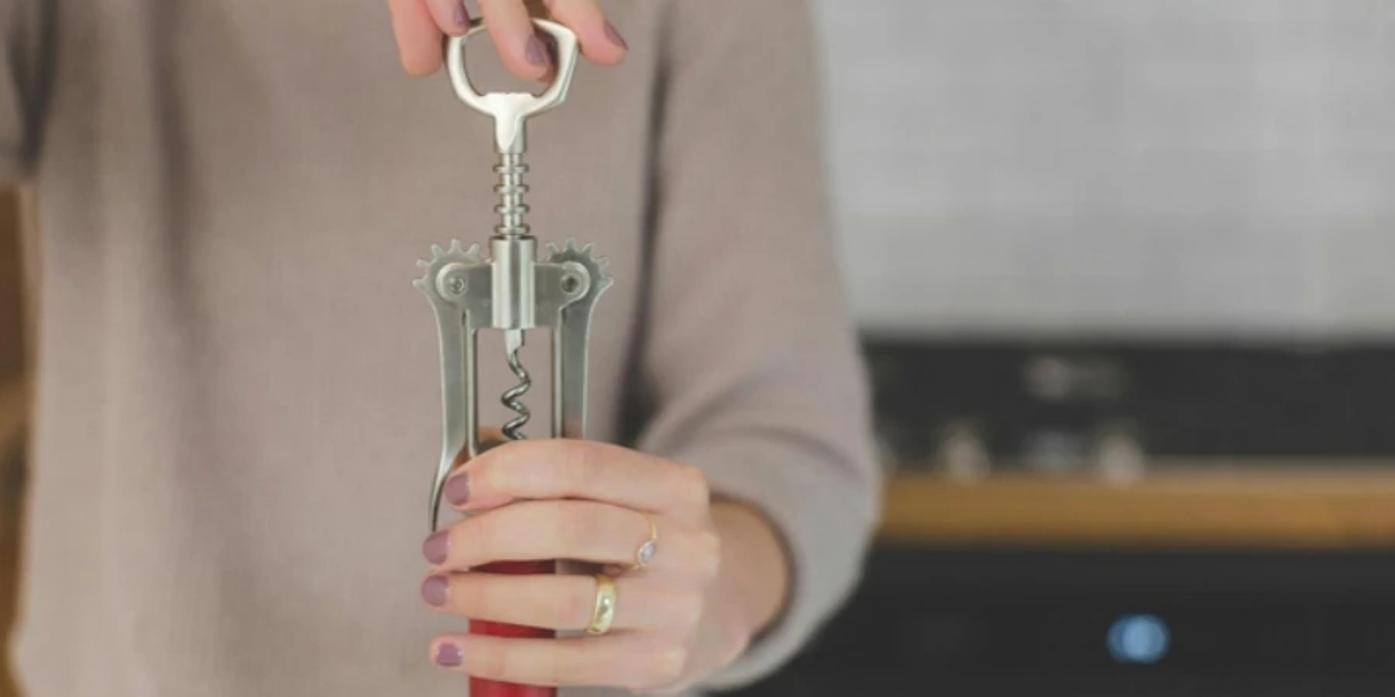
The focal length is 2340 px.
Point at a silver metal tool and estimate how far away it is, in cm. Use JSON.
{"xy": [509, 281], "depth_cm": 74.2}
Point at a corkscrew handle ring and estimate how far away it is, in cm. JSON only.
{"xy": [513, 101], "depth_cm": 74.5}
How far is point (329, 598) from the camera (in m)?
1.016
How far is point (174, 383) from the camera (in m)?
1.000
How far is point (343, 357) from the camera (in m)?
0.985
